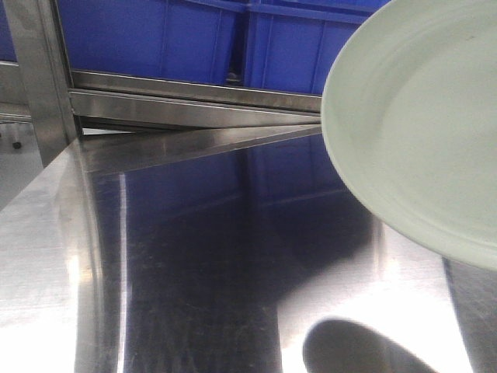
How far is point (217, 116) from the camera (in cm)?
68.2
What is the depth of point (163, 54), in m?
0.749
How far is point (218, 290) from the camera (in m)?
0.286
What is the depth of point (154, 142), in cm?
68.0
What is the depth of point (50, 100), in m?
0.626
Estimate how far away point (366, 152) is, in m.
0.261
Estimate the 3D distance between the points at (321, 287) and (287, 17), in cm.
56.3
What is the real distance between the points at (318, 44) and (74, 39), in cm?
45.5
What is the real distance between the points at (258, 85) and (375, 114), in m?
0.490
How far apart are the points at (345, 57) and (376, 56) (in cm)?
3.0
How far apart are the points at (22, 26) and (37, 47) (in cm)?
3.4
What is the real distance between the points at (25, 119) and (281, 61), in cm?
49.3
